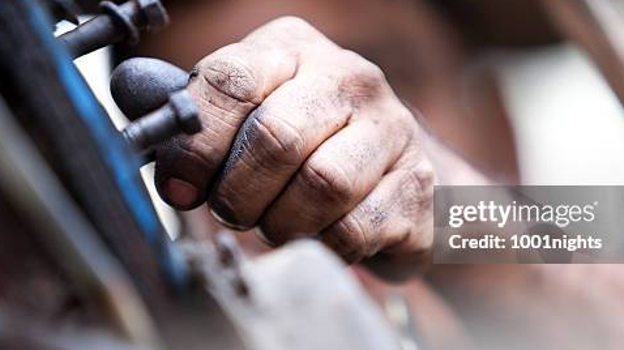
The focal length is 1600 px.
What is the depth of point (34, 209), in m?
0.566
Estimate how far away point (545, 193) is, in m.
0.796
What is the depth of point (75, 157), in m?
0.546
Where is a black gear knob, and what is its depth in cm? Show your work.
Location: (145, 85)
Opposite edges: (112, 95), (186, 72)
Apparent size = √((186 - 112)² + (95 - 72)²) = 77 px
Real size ≈ 2.7 cm
Distance from the camera = focal length · real size / apparent size = 1600 · 2.7 / 77 = 56.1 cm
